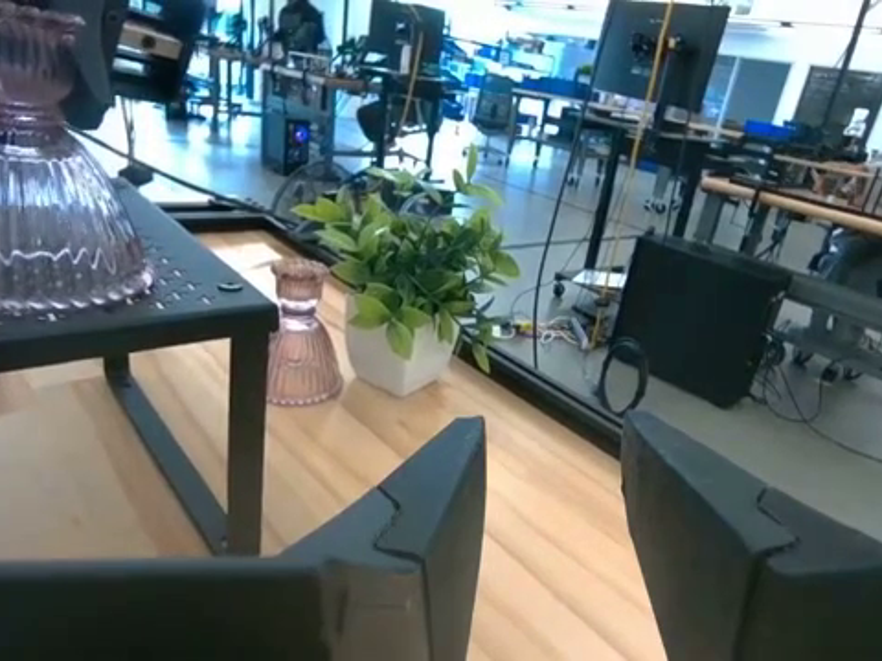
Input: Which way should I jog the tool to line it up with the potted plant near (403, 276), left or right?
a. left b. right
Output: a. left
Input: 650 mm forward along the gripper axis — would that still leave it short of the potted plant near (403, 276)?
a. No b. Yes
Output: a. No
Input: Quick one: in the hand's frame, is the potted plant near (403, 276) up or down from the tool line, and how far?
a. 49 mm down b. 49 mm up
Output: a. 49 mm down
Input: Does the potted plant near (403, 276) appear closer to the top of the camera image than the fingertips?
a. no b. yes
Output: b. yes
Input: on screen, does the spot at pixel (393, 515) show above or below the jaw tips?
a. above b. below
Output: b. below
